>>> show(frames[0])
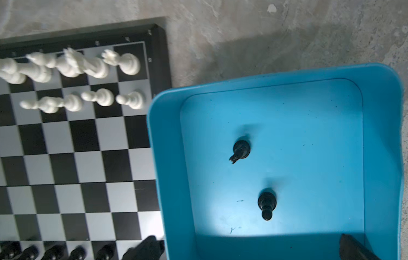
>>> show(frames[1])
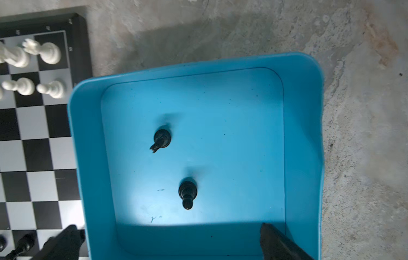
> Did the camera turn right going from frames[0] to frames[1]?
Yes.
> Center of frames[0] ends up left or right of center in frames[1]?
Left.
